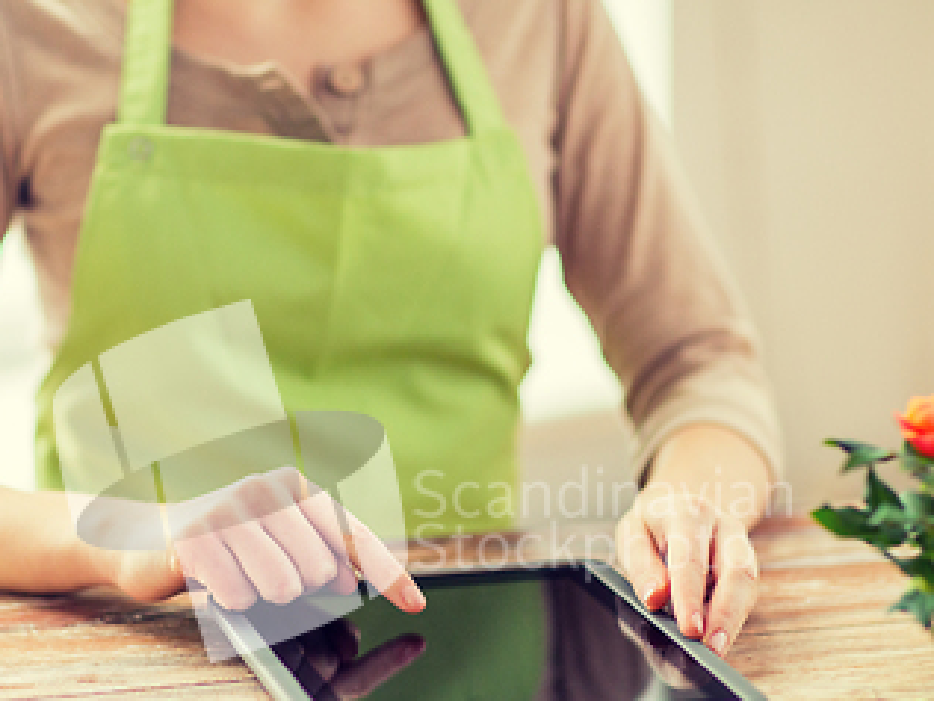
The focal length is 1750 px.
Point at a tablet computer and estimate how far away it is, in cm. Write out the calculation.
Location: (492, 669)
Edge pixels: (249, 664), (764, 699)
Size in the image = sqrt((764 - 249)^2 + (699 - 664)^2) = 516 px
Actual size ≈ 26.3 cm
Depth = focal length * actual size / size in the image = 1750 * 26.3 / 516 = 89.2 cm
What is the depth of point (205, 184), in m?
1.308
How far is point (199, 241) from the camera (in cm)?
131.0
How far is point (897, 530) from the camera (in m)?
0.780
